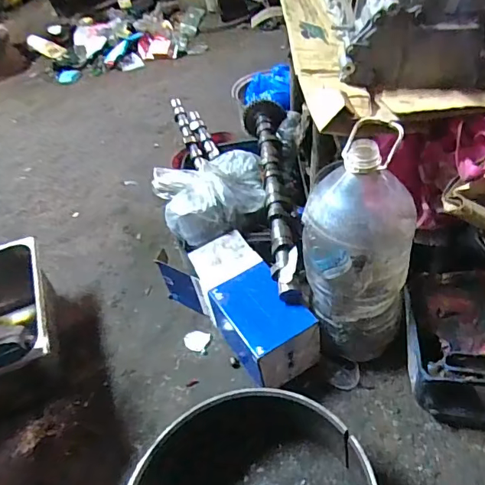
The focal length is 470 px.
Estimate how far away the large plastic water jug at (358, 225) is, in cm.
73.0
